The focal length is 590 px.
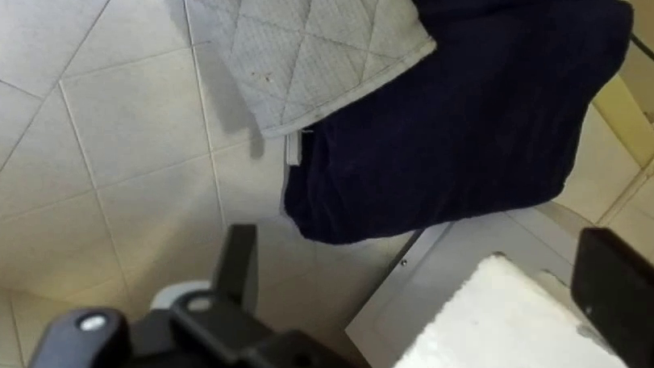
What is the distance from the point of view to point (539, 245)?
0.674 metres

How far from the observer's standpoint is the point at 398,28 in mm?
425

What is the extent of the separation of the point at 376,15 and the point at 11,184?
0.316 metres

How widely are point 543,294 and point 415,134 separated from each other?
323mm

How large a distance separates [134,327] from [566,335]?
14.3 cm

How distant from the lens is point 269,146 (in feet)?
1.903

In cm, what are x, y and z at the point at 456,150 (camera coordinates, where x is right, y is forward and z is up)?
(12.2, 56.7, 3.2)

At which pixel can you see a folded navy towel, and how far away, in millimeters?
(484, 91), 533 millimeters

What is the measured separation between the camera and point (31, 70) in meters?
0.429

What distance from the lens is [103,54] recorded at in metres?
0.450

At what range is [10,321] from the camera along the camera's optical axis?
486 mm

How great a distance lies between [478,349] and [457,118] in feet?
1.138

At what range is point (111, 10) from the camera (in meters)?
0.435

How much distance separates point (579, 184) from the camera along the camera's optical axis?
0.934 m

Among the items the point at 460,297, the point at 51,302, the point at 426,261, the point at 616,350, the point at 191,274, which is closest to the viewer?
the point at 616,350

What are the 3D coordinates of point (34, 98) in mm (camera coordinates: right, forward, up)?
(-223, 441, 65)

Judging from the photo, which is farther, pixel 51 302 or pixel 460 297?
pixel 51 302

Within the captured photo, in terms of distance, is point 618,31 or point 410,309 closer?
point 618,31
